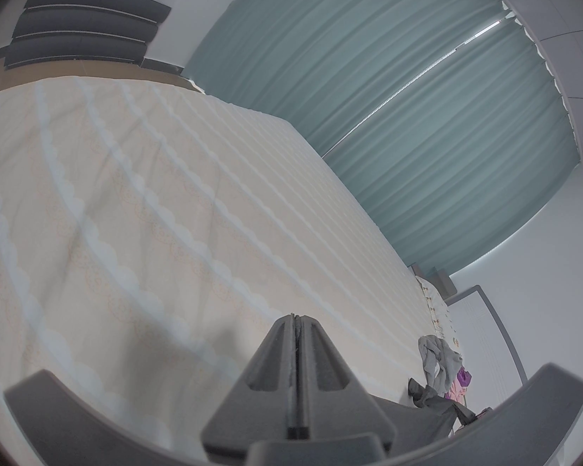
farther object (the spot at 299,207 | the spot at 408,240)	spot at 408,240
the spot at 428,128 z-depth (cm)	103
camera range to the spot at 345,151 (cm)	129
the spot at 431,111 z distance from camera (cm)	96
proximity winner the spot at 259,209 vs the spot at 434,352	spot at 259,209
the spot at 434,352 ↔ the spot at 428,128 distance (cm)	142
